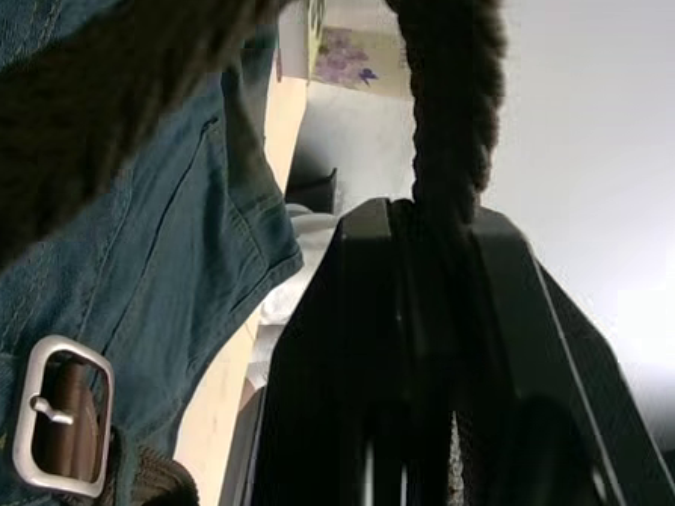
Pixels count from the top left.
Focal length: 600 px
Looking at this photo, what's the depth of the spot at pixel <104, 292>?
Approximately 20.8 cm.
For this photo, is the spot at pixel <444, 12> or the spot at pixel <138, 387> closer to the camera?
The spot at pixel <444, 12>.
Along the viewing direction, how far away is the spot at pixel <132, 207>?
Approximately 21.8 cm.
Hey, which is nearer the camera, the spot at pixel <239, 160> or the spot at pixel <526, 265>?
The spot at pixel <526, 265>.
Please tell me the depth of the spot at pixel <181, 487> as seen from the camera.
Approximately 28.8 cm.
